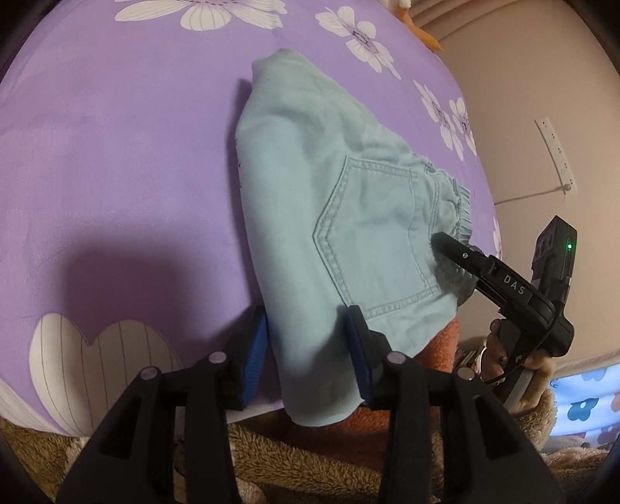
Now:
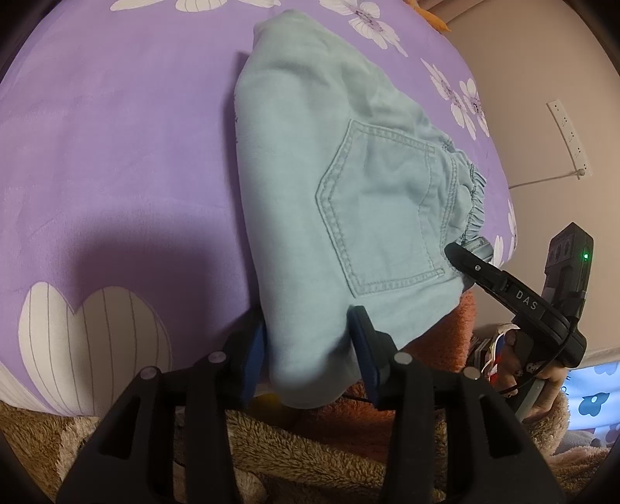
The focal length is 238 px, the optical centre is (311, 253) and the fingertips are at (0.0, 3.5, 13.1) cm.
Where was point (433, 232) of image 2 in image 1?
[423, 253]
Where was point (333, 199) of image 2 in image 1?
[330, 237]
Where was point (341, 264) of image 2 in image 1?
[341, 296]
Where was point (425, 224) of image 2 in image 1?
[416, 247]
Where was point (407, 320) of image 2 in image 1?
[407, 339]
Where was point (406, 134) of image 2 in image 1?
[391, 164]
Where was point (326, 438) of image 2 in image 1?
[323, 450]
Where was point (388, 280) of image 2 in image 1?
[386, 303]
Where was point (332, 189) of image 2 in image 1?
[329, 228]
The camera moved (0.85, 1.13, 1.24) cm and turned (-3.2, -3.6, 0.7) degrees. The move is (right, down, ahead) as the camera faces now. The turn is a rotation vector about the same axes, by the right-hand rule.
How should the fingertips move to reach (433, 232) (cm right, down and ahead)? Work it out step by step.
Match in image 1: (423, 253)
Lens distortion: too large to triangulate
Depth by eye ≈ 18.4 cm
Right of the camera ≈ 10.4 cm
Down from the camera ≈ -1.7 cm
From the fingertips = (right, down, depth) − fingertips = (10.4, -1.7, 18.4) − (0.0, 3.5, 13.1) = (10.4, -5.2, 5.3) cm
Between the fingers? no
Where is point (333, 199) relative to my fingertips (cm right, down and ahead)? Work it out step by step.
Match in image 1: (330, 237)
Lens distortion: small
With the camera's turn undone = (330, 237) rotated by (3.2, 3.6, -0.7) degrees = (345, 223)
Parallax in y = 223 − 199 = 24 px
Pixels from centre = 223 − 253 = -30 px
Depth = (focal length × move down − pixels from centre × move ahead) ÷ parallax = (238 × 1.13 − (-30) × 1.24) ÷ 24 = (268.94 − (-37.2)) ÷ 24 = 306.14 ÷ 24 = 12.8 cm
Right of the camera = (x − centre x) × depth ÷ focal length = (333 − 311) × 12.8 ÷ 238 = 1.2 cm
Down from the camera = (y − centre y) × depth ÷ focal length = (199 − 253) × 12.8 ÷ 238 = -2.9 cm
From the fingertips = (right, down, depth) − fingertips = (1.2, -2.9, 12.8) − (0.0, 3.5, 13.1) = (1.2, -6.4, -0.3) cm
Between the fingers? no
